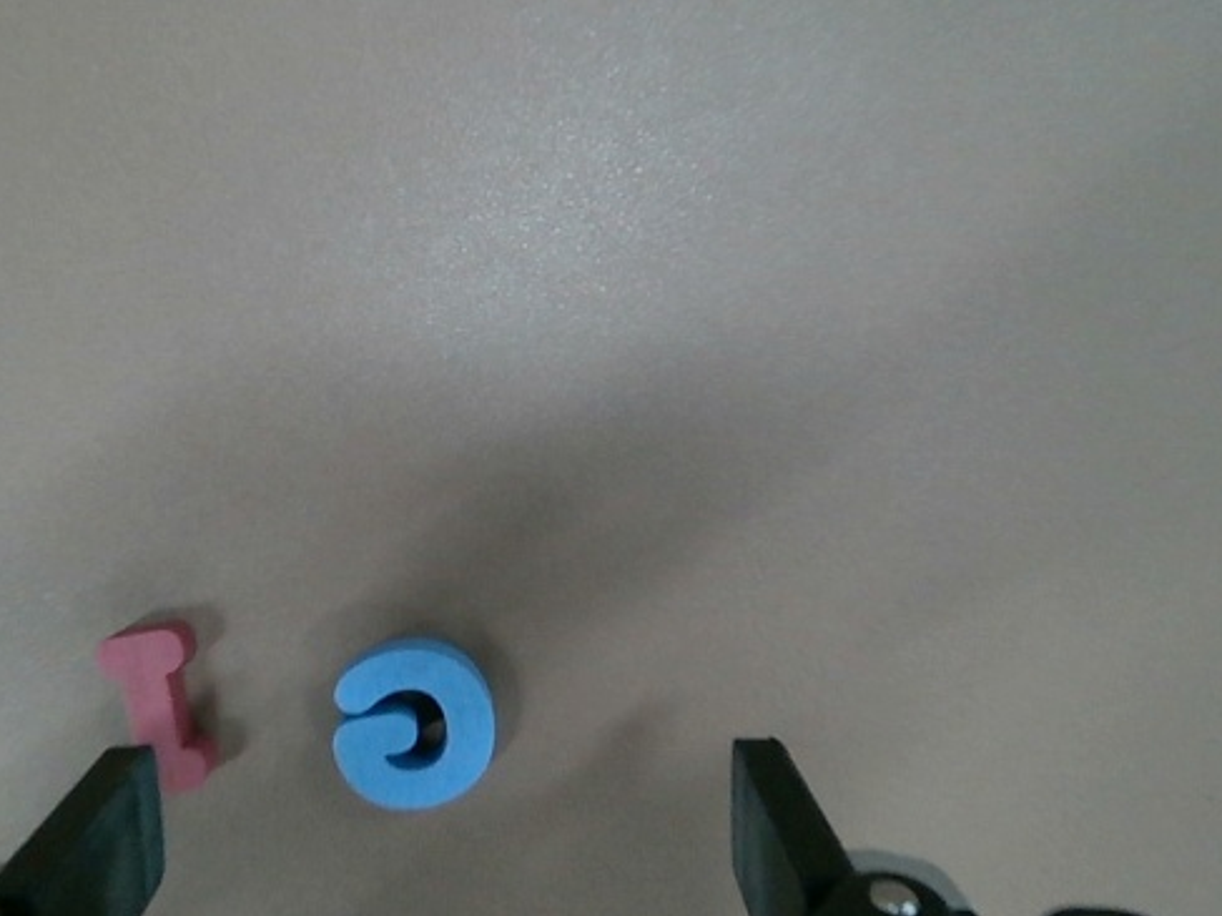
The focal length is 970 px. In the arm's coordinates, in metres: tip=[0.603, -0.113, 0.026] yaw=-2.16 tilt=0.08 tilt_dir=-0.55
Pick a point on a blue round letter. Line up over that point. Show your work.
Blue round letter: pixel (402, 676)
Where the gripper would land: (454, 711)
Error right in the picture: about -0.010 m
Error up in the picture: about 0.008 m
Picture right, in the arm's axes = (cos(yaw), sin(yaw)) = (cos(-2.16), sin(-2.16)) = (-0.556, -0.831)
Picture up, in the arm's axes = (-sin(yaw), cos(yaw)) = (0.831, -0.556)
Move = error right * picture right + error up * picture up = -0.010 * (-0.556, -0.831) + 0.008 * (0.831, -0.556) = (0.012, 0.004) m
New position = tip + move = (0.603, -0.113) + (0.012, 0.004) = (0.615, -0.109) m
Distance to move = sqrt(0.012^2 + 0.004^2) = 0.013 m
Lined up to begin with (within 0.02 m)? 0.013 < 0.02, so yes
